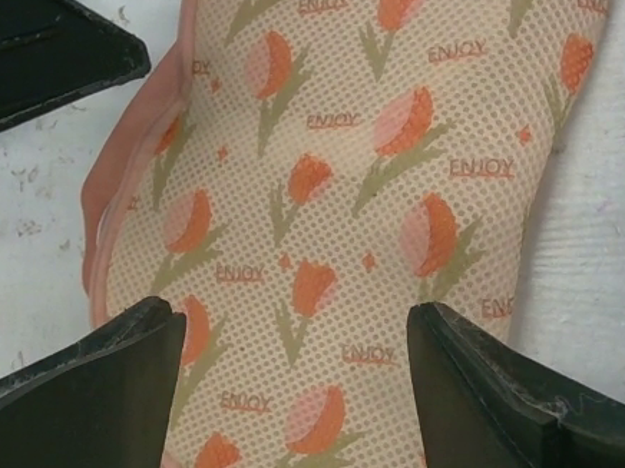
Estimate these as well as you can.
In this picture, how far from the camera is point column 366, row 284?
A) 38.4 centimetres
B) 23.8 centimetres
B) 23.8 centimetres
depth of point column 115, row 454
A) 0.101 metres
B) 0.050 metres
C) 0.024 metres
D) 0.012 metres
A) 0.101 metres
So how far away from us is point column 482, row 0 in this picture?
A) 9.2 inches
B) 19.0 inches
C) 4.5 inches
A) 9.2 inches
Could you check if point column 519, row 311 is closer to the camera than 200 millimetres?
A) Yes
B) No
B) No
